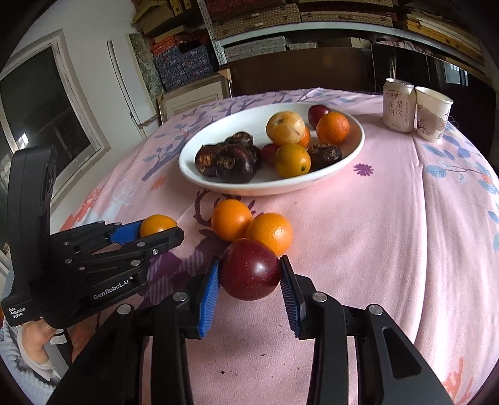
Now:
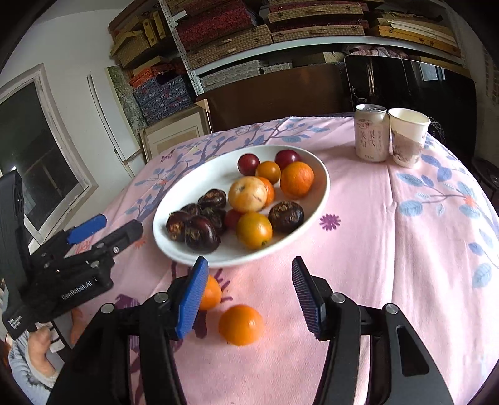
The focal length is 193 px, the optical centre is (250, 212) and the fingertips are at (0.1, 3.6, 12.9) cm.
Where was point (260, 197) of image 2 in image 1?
[298, 131]
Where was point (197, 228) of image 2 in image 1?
[232, 156]
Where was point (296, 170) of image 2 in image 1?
[334, 116]
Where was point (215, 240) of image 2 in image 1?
[251, 170]
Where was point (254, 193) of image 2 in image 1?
[292, 126]
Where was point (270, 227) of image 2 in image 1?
[309, 159]
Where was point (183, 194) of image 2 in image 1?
[210, 138]
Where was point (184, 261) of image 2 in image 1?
[215, 186]
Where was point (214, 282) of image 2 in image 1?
[247, 210]
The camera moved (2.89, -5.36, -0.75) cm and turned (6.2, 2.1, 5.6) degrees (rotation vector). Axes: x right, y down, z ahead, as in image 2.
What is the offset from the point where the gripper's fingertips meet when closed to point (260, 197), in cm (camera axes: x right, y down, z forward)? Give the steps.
Same point in image 1: (298, 131)
Lens distortion: too large to triangulate
Depth ≈ 19.8 cm
Right of the camera = (x − centre x) × depth / focal length = (260 − 250) × 19.8 / 193 = 1.0 cm
Down from the camera = (y − centre y) × depth / focal length = (197 − 212) × 19.8 / 193 = -1.5 cm
From the fingertips = (right, down, depth) − fingertips = (1.0, -1.5, 19.8) − (0.1, 3.6, 12.9) = (0.9, -5.1, 6.9) cm
Is that point where the fingertips would close? no
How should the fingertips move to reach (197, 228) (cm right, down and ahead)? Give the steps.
Same point in image 1: (232, 156)
Lens distortion: small
Without the rotation = (232, 156) rotated by (-6.2, -2.1, -5.6) degrees = (221, 180)
Shift in y = 180 − 228 = -48 px
Pixels from centre = 180 − 212 = -32 px
Depth = (focal length × move down − pixels from centre × move ahead) / shift = (193 × (-5.36) − (-32) × (-0.75)) / (-48) = (-1034.48 − 24) / (-48) = -1058.48 / (-48) = 22.1 cm
Right of the camera ≈ -6.3 cm
Down from the camera ≈ 1.9 cm
From the fingertips = (right, down, depth) − fingertips = (-6.3, 1.9, 22.1) − (0.1, 3.6, 12.9) = (-6.4, -1.7, 9.2) cm
Is that point where the fingertips would close? no
